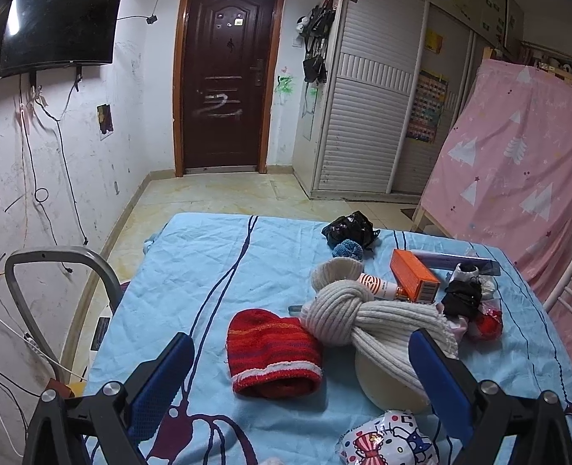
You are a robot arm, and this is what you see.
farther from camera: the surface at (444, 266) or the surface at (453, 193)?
the surface at (453, 193)
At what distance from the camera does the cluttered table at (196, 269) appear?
26.5 centimetres
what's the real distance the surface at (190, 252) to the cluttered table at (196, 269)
3.0 centimetres
